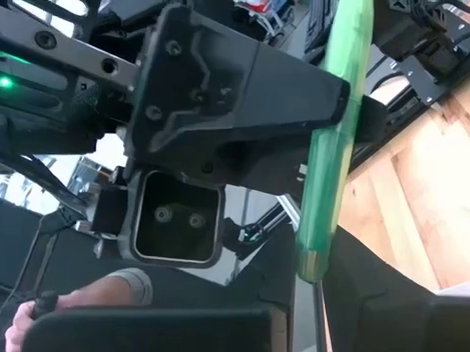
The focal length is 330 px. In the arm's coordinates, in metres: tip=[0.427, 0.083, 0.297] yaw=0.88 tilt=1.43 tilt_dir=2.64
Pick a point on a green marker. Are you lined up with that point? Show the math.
Green marker: pixel (351, 33)
Spot straight below the gripper: right of the image
Error right in the image ≈ 0.055 m, after correcting for the viewing angle (in raw pixels, the point is left of the landing spot)
Error up in the image ≈ 0.017 m
Image right, in the arm's axes = (cos(yaw), sin(yaw)) = (cos(0.88), sin(0.88)) = (0.637, 0.771)
Image up, in the arm's axes = (-sin(yaw), cos(yaw)) = (-0.771, 0.637)
Move = error right × image right + error up × image up = 0.055 × (0.637, 0.771) + 0.017 × (-0.771, 0.637) = (0.022, 0.053) m
Target = tip + move = (0.427, 0.083) + (0.022, 0.053) = (0.449, 0.136) m
Distance to move = √(0.022² + 0.053²) = 0.057 m
Lined up (within 0.02 m)? 0.057 ≥ 0.02, so no
